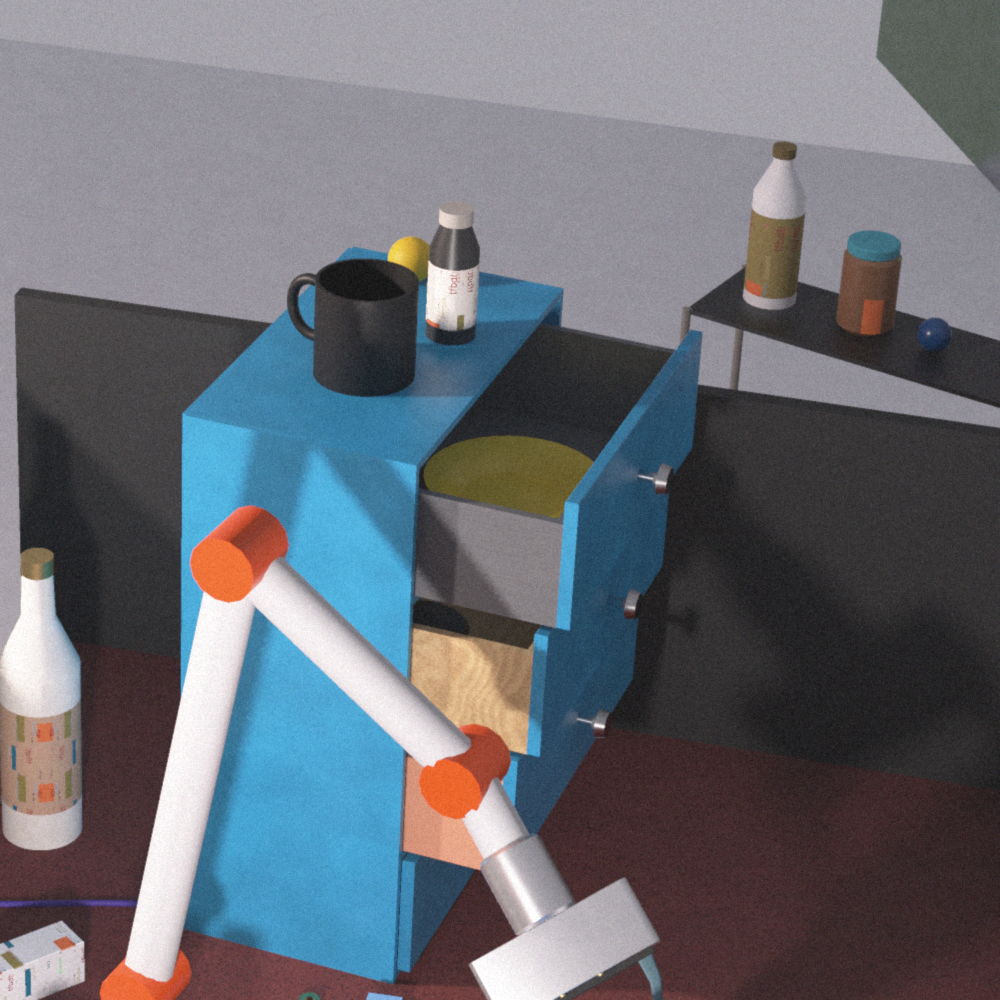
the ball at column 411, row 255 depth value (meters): 2.91
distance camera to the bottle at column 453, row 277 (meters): 2.80
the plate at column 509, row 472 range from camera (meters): 2.89
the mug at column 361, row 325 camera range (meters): 2.70
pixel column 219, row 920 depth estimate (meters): 2.92
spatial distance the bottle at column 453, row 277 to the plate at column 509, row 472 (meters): 0.20
